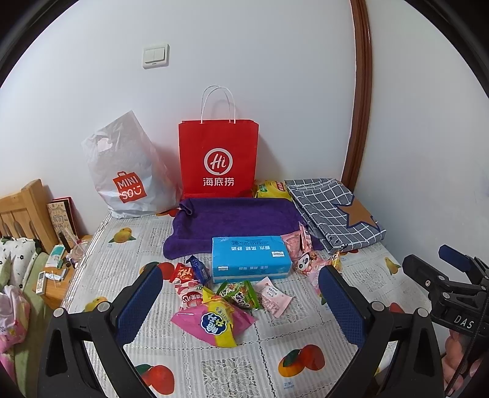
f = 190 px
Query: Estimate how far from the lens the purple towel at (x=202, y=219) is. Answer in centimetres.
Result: Around 54.6 centimetres
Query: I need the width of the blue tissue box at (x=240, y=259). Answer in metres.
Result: Around 0.092 metres
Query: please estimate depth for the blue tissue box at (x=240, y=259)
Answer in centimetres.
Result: Around 34.9 centimetres
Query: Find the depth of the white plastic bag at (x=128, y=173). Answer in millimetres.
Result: Around 447 millimetres
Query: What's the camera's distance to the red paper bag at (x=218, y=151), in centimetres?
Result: Around 52.1 centimetres
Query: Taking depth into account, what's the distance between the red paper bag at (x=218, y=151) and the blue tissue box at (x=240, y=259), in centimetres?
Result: Around 32.2 centimetres
